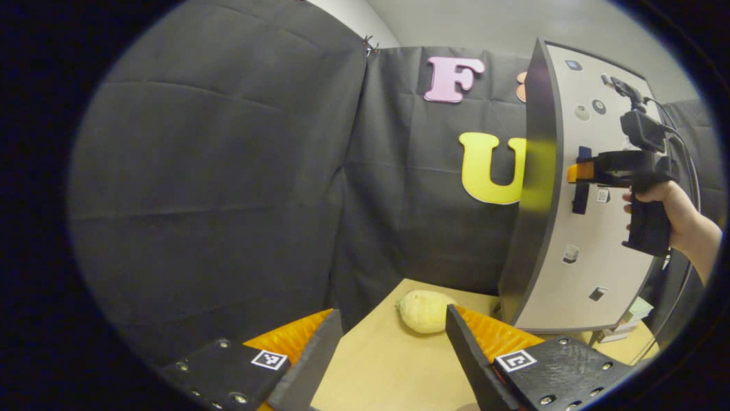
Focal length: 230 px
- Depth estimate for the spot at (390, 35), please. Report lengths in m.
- Roughly 1.818 m.
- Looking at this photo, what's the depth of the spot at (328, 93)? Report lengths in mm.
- Roughly 853 mm.
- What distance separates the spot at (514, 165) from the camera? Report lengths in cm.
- Roughly 72.4 cm.
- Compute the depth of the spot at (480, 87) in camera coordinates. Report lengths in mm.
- Roughly 810 mm.
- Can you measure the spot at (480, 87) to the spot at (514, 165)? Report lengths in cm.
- Roughly 47.8 cm.
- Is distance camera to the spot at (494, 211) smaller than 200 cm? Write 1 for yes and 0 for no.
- 1
